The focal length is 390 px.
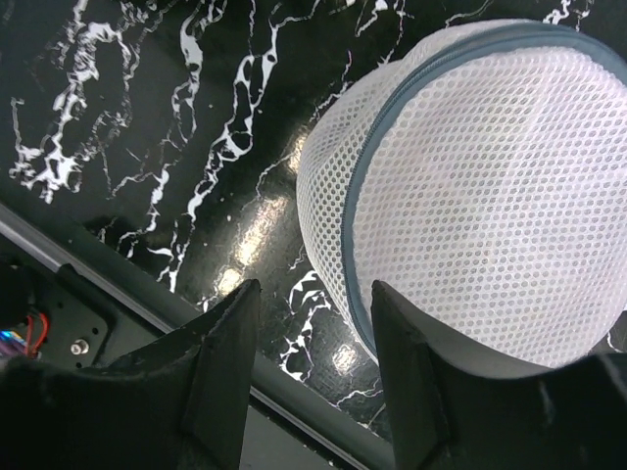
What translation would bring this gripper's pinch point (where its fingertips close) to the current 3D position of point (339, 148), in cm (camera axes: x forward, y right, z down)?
(2.9, 1.2, -6.1)

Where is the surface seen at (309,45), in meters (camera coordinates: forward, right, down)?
(0.266, -0.006, -0.135)

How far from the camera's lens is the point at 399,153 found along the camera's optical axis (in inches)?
5.80

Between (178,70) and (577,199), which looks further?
(178,70)

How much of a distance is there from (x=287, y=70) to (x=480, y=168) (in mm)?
167

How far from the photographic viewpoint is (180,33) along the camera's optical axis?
0.284m

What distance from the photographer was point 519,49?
0.471 ft

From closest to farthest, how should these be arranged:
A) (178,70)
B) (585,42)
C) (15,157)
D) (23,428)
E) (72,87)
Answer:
(23,428) → (585,42) → (178,70) → (72,87) → (15,157)

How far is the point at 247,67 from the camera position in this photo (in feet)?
0.909

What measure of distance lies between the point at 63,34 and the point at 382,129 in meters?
0.308

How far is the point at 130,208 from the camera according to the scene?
0.315m

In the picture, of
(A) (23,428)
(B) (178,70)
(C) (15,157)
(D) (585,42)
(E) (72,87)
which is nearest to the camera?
(A) (23,428)

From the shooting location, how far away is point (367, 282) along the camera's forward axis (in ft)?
0.521

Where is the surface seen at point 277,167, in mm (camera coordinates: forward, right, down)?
(283, -29, -52)

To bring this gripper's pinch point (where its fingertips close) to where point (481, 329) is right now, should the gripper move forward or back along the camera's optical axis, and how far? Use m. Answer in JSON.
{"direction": "forward", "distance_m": 0.026}

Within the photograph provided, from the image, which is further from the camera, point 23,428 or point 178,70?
point 178,70

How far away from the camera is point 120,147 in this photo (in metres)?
0.309

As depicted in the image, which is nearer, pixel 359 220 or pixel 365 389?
pixel 359 220

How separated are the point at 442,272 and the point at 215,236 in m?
0.190

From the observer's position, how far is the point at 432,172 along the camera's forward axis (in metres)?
0.158

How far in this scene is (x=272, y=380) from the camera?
0.314 meters

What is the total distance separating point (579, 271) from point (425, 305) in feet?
0.255

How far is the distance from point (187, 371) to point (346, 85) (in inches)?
9.37

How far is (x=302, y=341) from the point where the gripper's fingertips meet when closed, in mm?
161

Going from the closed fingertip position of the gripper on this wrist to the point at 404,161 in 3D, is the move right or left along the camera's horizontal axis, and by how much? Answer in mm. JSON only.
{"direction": "right", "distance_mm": 36}

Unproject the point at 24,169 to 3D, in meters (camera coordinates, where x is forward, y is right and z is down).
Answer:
(0.333, -0.258, -0.061)

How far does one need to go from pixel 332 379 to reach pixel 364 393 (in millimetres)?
27
